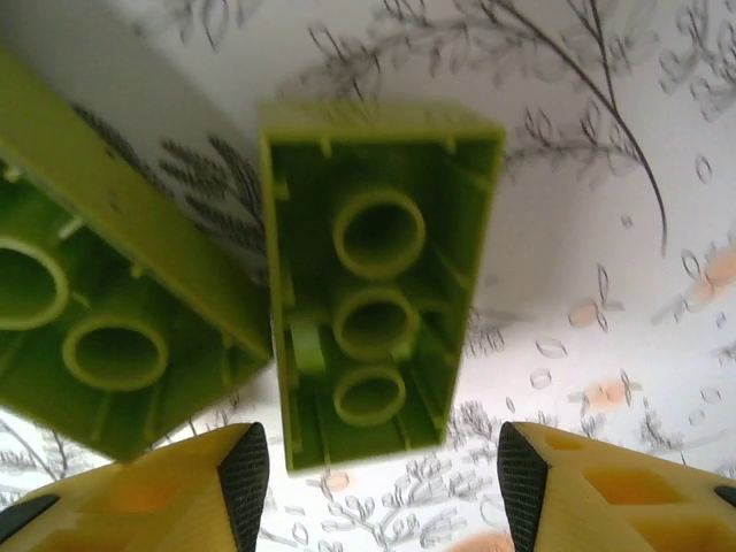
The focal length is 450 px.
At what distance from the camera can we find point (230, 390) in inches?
2.72

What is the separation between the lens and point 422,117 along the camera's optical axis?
64 millimetres

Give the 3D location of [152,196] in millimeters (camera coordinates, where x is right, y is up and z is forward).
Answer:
(-33, 12, 67)

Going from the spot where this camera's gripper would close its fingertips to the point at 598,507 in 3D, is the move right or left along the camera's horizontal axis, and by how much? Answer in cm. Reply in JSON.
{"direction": "right", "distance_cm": 2.7}

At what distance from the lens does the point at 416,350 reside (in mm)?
90

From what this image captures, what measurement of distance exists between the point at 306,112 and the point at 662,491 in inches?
2.91

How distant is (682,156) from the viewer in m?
0.096

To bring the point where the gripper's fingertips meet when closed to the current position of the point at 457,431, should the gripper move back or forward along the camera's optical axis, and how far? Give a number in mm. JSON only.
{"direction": "forward", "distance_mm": 34}

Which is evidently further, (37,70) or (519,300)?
(519,300)

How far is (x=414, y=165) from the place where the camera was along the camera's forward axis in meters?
0.074

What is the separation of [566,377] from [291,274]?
3.50 inches

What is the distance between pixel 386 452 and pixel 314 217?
4.8 centimetres

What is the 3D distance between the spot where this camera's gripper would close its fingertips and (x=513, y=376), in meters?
0.046

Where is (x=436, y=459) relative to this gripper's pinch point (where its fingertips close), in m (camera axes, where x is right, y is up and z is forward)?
(0.017, -0.020, 0.039)

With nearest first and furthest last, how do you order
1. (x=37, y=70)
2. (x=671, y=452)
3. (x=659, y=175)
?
(x=37, y=70) → (x=659, y=175) → (x=671, y=452)

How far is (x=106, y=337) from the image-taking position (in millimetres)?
66

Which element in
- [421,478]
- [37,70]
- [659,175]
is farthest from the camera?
[421,478]

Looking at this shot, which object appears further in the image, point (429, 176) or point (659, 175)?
point (659, 175)

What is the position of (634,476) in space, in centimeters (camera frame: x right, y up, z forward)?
(4.0, -3.1, 6.8)

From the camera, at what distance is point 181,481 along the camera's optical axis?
2.67 inches

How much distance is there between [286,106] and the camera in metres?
0.068

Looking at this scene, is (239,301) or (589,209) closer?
(239,301)

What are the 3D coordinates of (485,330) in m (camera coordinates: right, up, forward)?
(0.028, -0.013, 0.109)

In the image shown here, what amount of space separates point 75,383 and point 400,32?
0.073 meters

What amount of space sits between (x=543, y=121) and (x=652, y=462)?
6.1cm

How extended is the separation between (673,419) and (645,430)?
0.036 ft

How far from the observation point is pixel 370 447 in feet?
0.285
